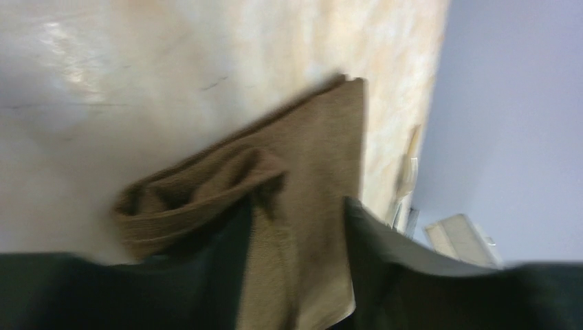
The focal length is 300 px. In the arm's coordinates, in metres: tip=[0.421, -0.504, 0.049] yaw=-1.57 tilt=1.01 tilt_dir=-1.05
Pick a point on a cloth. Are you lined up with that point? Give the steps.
Cloth: at (302, 258)
Where the gripper would land, going straight down: (273, 194)
Gap right in the picture ≈ 0.034 m
Gap up in the picture ≈ -0.070 m
Picture right, in the arm's axes = (cos(yaw), sin(yaw)) = (cos(-1.57), sin(-1.57)) = (0.001, -1.000)
Picture up, in the arm's axes = (-sin(yaw), cos(yaw)) = (1.000, 0.001)
Move = gap right × picture right + gap up × picture up = 0.034 × (0.001, -1.000) + (-0.070) × (1.000, 0.001) = (-0.070, -0.034) m
Goal = tip + move = (0.421, -0.504) + (-0.070, -0.034) = (0.351, -0.538) m
Distance to move = √((-0.070)² + (-0.034)²) = 0.078 m
Lined up (within 0.02 m)? 0.078 ≥ 0.02, so no
